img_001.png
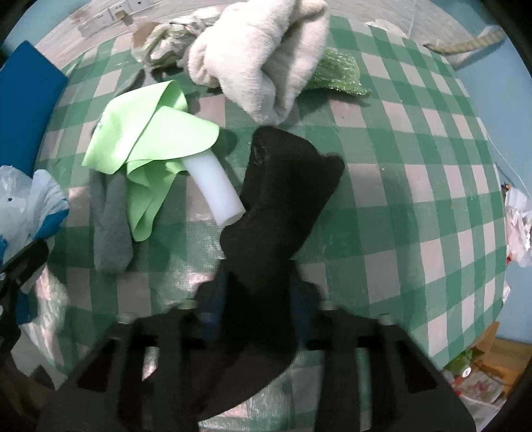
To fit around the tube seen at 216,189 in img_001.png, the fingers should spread 19 mm.
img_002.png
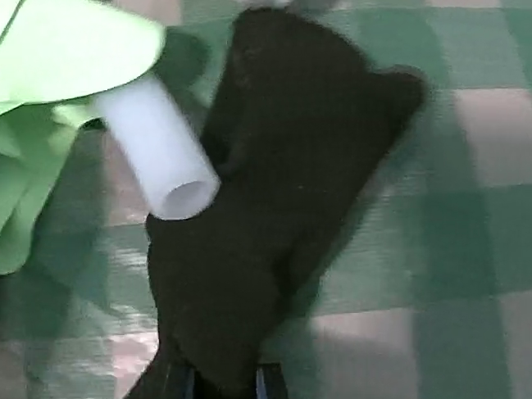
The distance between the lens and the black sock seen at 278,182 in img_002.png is 139 mm.
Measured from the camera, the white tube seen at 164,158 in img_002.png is 136 mm away.
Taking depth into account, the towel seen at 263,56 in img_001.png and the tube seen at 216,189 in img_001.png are 81 mm apart.
